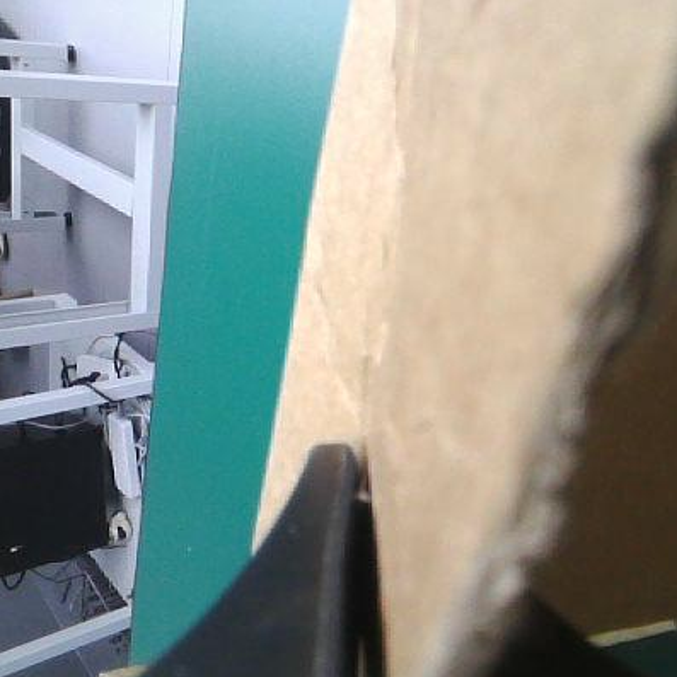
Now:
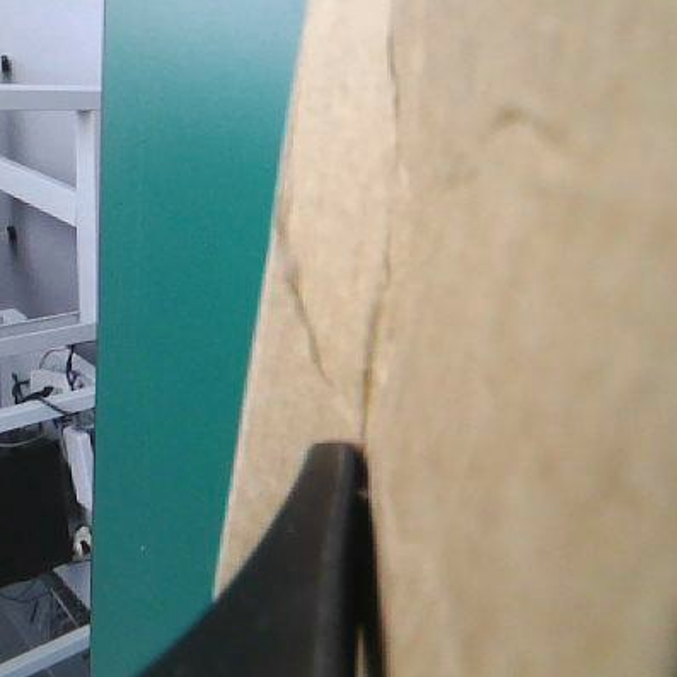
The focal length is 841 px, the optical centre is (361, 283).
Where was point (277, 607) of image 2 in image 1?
on the gripper
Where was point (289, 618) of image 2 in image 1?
on the gripper
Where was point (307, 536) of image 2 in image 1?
on the gripper
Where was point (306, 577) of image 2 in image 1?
on the gripper
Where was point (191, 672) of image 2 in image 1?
on the gripper
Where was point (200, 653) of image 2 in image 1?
on the gripper
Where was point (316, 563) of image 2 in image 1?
on the gripper
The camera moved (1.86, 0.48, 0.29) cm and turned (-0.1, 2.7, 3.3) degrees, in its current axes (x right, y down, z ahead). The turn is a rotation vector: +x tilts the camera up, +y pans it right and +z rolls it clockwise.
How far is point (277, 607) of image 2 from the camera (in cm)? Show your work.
Same point in image 1: it moves with the camera, so can't triangulate
Estimated depth ≈ 7.7 cm
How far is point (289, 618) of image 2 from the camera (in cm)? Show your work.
Same point in image 1: it moves with the camera, so can't triangulate
Estimated depth ≈ 7.5 cm
